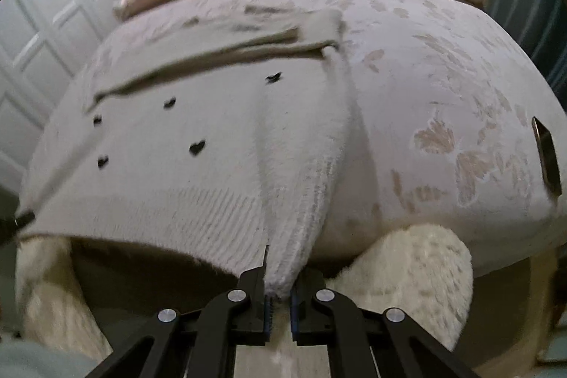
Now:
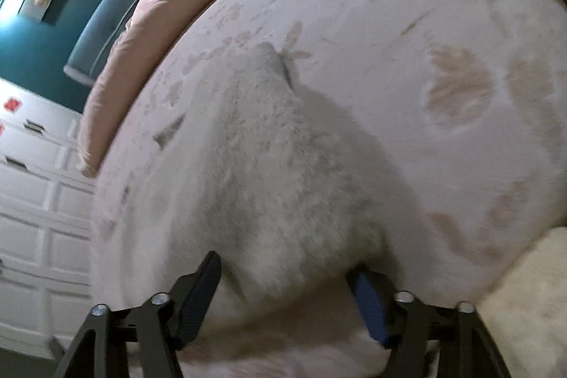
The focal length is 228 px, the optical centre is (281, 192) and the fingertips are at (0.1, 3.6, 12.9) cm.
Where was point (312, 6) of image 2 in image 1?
[397, 49]
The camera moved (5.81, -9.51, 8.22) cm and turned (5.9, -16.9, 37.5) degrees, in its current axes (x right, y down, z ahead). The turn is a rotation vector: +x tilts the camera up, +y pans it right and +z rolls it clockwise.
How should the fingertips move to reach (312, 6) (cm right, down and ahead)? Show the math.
Same point in image 1: (397, 49)
Lens distortion: too large to triangulate
Estimated depth ≈ 19.3 cm
Right of the camera ≈ 3.6 cm
Down from the camera ≈ -21.3 cm
From the fingertips = (right, down, depth) − fingertips = (3.6, -21.3, 19.3) − (0.1, 3.6, 12.9) = (3.5, -24.9, 6.4) cm
Between the fingers? no
